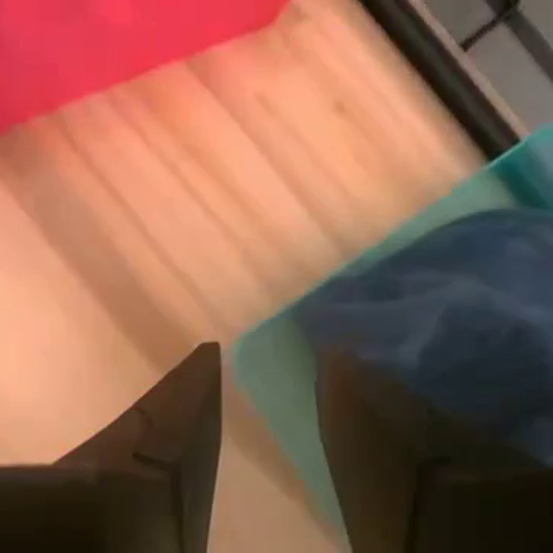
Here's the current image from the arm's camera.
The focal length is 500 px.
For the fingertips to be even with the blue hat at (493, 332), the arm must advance 13.4 cm.
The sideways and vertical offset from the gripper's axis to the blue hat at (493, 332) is 12.6 cm right and 6.0 cm down.
